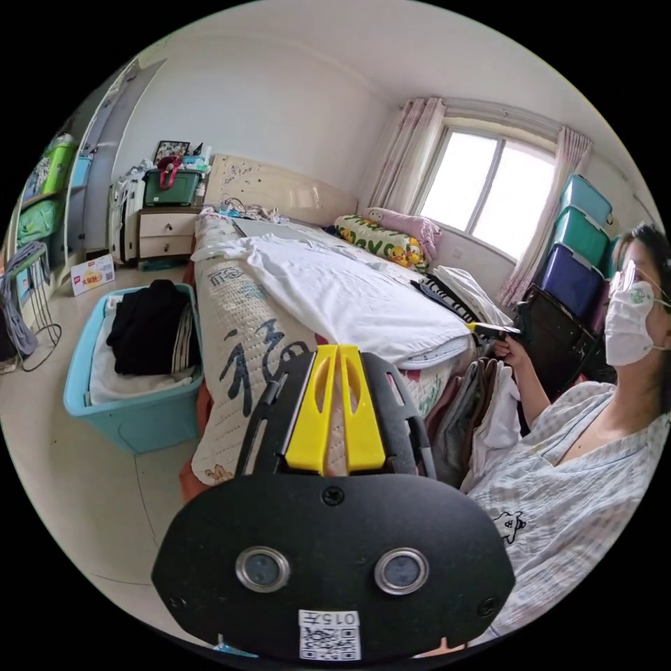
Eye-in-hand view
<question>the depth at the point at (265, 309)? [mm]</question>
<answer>About 288 mm</answer>
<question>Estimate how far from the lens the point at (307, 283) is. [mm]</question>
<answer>About 412 mm</answer>
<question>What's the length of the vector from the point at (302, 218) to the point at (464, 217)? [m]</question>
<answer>About 2.189 m</answer>
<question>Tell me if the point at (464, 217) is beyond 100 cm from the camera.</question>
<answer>Yes</answer>
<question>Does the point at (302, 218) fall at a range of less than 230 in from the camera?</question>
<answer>Yes</answer>
